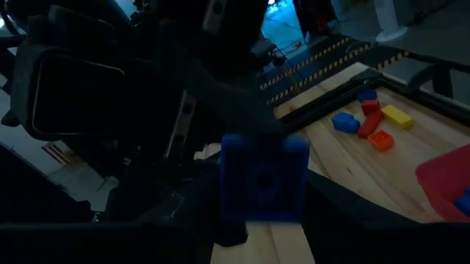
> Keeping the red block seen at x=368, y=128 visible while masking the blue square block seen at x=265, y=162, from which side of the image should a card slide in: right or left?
left
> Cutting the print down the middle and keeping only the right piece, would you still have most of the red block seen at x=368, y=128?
yes
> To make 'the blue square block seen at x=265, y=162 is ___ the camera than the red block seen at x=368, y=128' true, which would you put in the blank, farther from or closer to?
closer to
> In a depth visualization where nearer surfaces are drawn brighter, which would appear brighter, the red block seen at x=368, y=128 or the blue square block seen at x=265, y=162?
the blue square block
